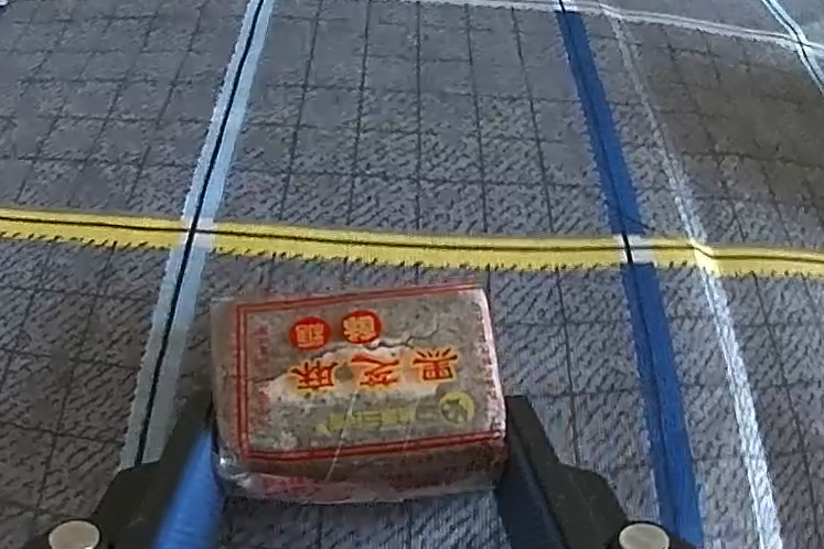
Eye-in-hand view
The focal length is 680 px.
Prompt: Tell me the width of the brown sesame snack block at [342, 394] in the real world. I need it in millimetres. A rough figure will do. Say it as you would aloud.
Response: forty-six millimetres

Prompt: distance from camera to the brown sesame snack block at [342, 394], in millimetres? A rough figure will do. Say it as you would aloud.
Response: one hundred seven millimetres

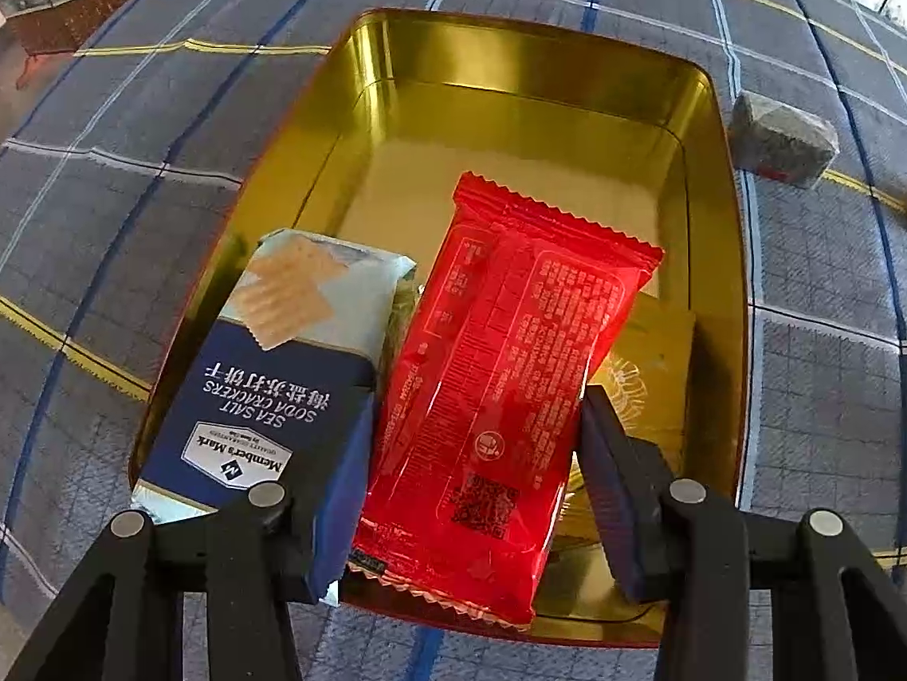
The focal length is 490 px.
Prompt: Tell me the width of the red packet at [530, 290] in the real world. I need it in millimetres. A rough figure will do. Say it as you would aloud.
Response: forty-four millimetres

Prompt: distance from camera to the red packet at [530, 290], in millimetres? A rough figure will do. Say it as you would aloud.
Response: one hundred sixteen millimetres

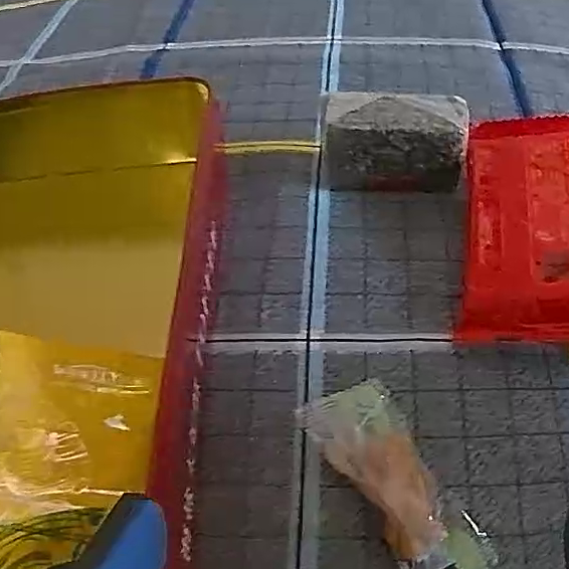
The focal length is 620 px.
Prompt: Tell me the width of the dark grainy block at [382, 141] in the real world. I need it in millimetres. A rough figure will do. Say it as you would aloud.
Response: fifty-eight millimetres

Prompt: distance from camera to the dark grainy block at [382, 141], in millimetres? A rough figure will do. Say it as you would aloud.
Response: two hundred forty-three millimetres

